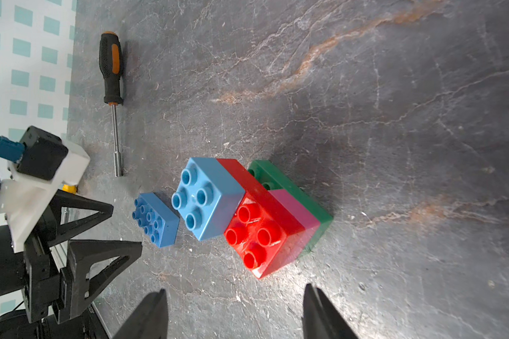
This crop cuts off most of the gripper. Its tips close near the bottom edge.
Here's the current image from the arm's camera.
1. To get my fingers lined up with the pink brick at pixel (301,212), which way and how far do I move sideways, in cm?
3.6 cm to the right
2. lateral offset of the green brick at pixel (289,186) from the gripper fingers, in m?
0.035 m to the right
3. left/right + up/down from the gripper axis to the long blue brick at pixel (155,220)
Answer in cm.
8.6 cm to the left and 7.9 cm down
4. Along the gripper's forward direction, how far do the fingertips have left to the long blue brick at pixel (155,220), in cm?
Approximately 15.8 cm
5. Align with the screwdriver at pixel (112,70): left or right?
Left
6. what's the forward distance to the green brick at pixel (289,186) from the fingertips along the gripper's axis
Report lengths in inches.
Approximately 3.6 in
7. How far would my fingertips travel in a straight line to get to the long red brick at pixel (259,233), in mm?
Approximately 43 mm
